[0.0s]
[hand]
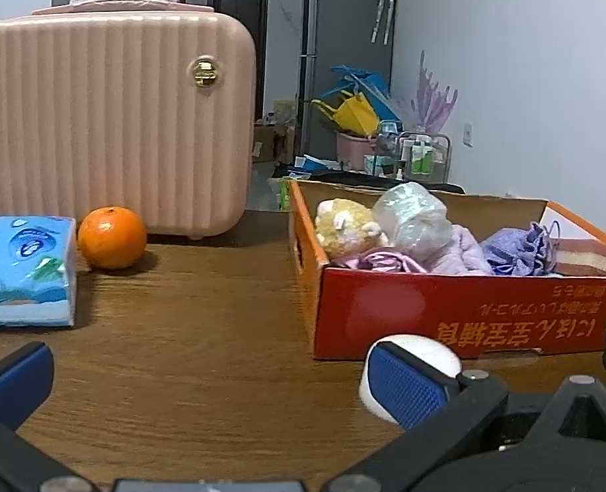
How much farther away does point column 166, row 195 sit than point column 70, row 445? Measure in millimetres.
Estimated 247 mm.

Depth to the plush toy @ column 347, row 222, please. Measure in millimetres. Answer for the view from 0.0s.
The plush toy @ column 347, row 222 sits about 402 mm away.

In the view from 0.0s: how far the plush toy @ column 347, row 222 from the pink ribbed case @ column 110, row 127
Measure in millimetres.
Looks like 242 mm.

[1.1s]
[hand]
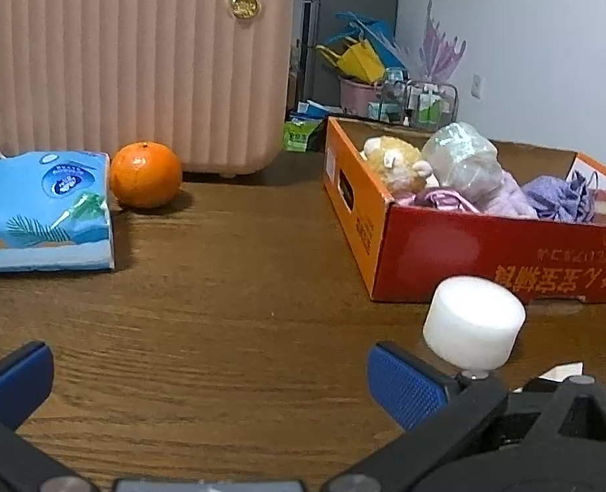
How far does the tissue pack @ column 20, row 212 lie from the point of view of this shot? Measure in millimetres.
Depth: 273 mm.

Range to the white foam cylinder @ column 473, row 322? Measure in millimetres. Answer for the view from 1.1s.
Maybe 263 mm.

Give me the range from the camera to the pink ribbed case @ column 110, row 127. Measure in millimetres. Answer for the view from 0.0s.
438 mm, roughly.

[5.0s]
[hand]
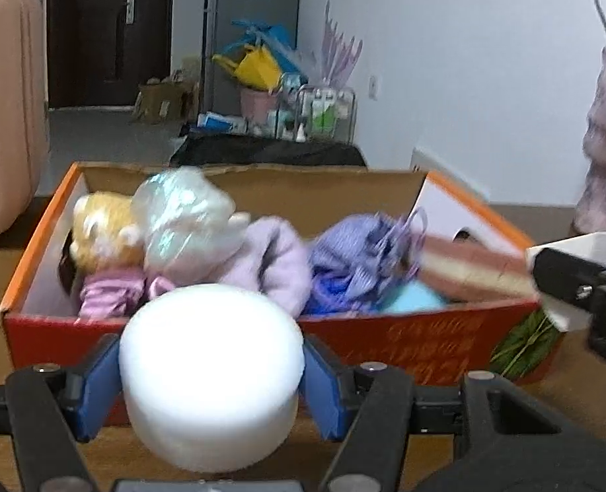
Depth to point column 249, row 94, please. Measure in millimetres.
2536 mm.

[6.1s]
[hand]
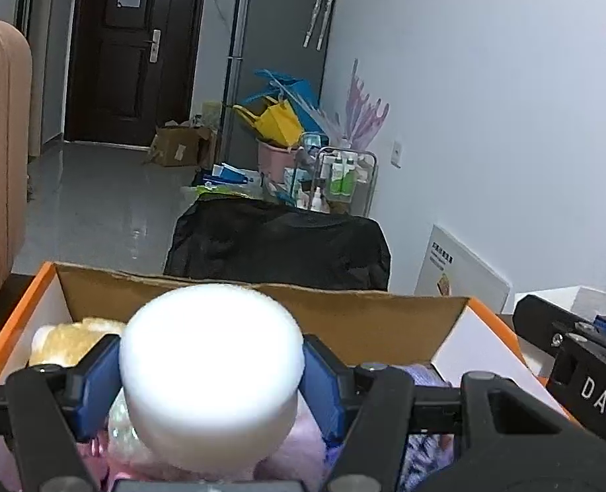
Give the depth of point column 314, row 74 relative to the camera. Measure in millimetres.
About 2768 mm.

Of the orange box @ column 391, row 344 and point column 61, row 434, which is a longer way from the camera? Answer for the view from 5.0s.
The orange box @ column 391, row 344, I'd say.

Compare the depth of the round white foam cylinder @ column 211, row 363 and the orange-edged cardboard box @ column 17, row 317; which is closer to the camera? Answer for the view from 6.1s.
The round white foam cylinder is closest.

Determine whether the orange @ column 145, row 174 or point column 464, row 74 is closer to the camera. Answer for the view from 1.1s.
Looks like the orange @ column 145, row 174.

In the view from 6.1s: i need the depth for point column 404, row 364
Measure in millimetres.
Point column 404, row 364 sits about 395 mm away.

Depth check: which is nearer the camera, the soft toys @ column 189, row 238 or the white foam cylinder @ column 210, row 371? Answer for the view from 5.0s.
It looks like the white foam cylinder is nearer.

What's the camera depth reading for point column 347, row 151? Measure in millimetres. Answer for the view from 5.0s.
1174 mm.

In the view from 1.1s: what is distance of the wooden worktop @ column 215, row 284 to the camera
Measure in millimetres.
I'd say 321 mm.

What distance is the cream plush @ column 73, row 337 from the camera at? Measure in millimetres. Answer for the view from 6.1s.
It's about 213 mm away.

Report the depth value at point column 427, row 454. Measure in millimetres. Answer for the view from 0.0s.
Estimated at 73 mm.

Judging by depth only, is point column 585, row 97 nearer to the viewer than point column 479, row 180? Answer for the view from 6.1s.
yep

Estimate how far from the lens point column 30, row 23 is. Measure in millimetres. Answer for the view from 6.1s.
Its depth is about 2956 mm.

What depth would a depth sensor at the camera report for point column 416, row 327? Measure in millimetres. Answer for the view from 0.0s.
It's roughly 331 mm from the lens.

